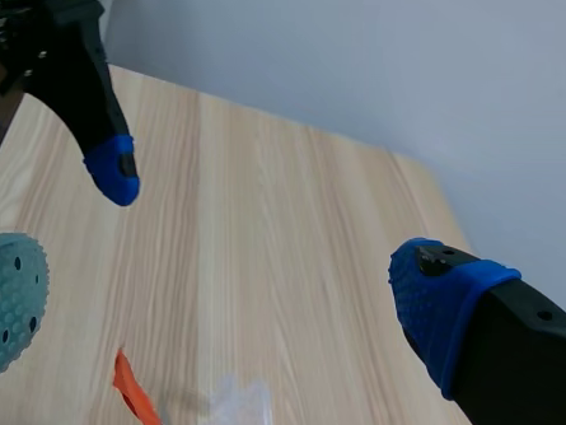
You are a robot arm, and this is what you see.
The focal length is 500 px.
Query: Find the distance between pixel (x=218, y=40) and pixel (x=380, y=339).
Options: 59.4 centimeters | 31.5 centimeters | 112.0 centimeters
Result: 59.4 centimeters
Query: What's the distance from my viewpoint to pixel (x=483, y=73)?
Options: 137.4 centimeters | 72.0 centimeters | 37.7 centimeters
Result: 72.0 centimeters
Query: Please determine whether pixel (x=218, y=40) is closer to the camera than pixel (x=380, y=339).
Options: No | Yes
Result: No
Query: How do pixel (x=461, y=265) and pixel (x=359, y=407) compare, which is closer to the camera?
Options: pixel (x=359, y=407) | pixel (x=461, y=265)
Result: pixel (x=461, y=265)
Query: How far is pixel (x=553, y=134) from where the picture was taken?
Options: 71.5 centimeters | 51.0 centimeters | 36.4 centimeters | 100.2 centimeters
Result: 71.5 centimeters
